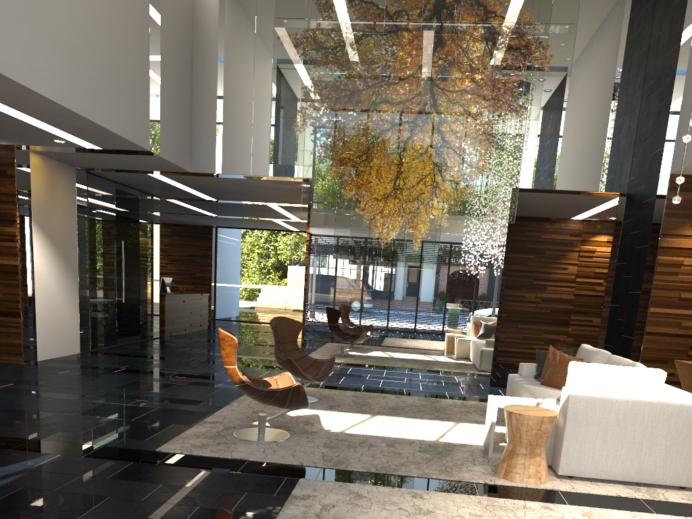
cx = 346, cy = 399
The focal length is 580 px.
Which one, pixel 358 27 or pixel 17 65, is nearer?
pixel 17 65

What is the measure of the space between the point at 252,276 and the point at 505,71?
1190 cm

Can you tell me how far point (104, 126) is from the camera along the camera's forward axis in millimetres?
6145

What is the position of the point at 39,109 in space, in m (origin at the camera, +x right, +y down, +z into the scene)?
(-2.94, -2.79, 5.60)

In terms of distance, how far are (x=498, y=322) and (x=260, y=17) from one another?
646 centimetres

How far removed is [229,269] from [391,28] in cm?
1164

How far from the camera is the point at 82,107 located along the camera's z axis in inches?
226

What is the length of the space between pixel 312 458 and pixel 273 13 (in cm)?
678

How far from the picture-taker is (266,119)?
8.27 m

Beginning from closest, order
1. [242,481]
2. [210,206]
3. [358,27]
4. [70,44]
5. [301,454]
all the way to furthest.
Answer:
[242,481] < [301,454] < [70,44] < [358,27] < [210,206]

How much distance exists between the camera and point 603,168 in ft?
25.9

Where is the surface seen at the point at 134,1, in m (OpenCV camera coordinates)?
(-2.37, -4.46, 6.53)

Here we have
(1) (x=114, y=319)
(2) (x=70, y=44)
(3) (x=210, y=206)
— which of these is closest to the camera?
(2) (x=70, y=44)

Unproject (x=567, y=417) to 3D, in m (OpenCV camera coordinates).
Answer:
(1.64, 0.14, 4.29)

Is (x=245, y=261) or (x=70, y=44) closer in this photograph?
(x=70, y=44)

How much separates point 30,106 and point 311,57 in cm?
338

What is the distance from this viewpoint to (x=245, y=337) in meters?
13.4

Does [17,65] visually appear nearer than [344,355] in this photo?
Yes

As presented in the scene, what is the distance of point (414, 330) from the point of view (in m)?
8.58

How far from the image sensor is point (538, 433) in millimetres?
4174

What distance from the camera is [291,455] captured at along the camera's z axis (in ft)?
14.9

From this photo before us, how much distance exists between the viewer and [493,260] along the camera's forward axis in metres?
8.26

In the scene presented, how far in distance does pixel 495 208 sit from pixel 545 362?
218 cm
